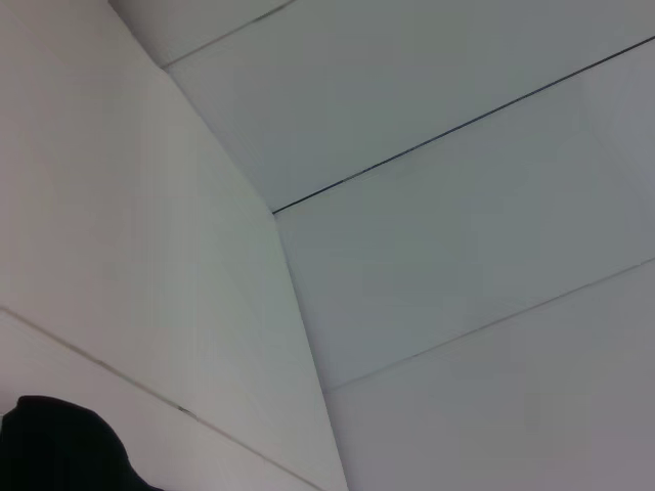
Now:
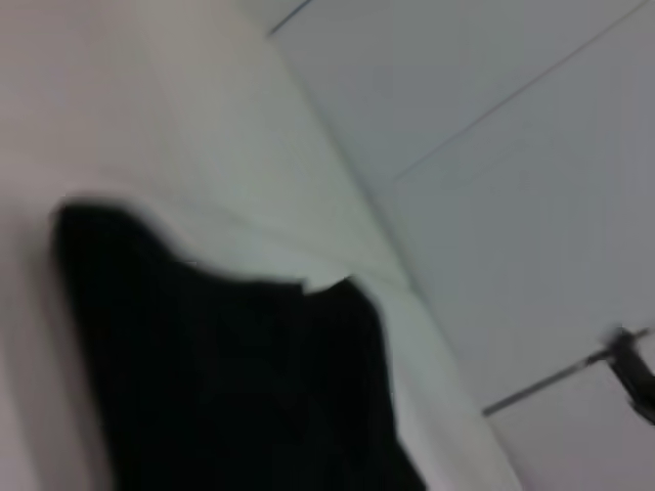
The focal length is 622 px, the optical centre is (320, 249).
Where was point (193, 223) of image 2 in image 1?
[138, 414]
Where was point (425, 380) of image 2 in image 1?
out of view
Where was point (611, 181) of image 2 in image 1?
[562, 434]
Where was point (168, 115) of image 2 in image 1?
[145, 292]
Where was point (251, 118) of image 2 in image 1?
[226, 299]
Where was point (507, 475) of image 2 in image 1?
out of view
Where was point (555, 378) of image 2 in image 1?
out of view
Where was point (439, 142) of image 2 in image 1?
[403, 354]
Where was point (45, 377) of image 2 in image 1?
out of view
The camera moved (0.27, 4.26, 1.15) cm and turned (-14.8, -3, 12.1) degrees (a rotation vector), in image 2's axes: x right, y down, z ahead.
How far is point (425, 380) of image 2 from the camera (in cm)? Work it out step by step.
Match in image 1: out of view, so can't triangulate
Estimated depth ≈ 73.0 cm
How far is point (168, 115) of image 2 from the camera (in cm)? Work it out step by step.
Match in image 1: (145, 292)
Lens distortion: small
Without the rotation = (145, 292) rotated by (14.8, 3, -12.1) degrees = (174, 164)
Shift in y = 164 - 115 = 49 px
Pixels from centre = 164 - 249 = -85 px
Depth = (focal length * move down - pixels from centre * move ahead) / shift = (622 * 4.26 - (-85) * 1.15) / 49 = (2649.72 - (-97.75)) / 49 = 2747.47 / 49 = 56.1 cm
